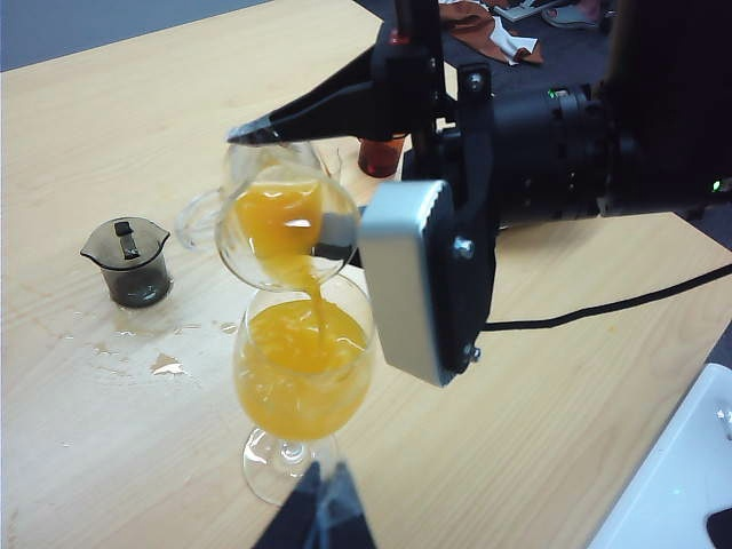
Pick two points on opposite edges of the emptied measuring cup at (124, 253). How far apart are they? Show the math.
Actual size: about 7.9 cm
Endpoints: (124, 217), (126, 305)
Apparent size = sqrt((126 - 124)^2 + (305 - 217)^2) = 88 px
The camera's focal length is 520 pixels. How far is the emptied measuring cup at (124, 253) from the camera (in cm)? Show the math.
Distance from the camera = focal length * actual size / apparent size = 520 * 7.9 / 88 = 46.7 cm
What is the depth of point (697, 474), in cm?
45.7
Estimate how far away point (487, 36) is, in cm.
261.6
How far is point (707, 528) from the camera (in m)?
0.43
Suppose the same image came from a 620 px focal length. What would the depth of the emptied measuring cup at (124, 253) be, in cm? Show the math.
Distance from the camera = focal length * actual size / apparent size = 620 * 7.9 / 88 = 55.7 cm
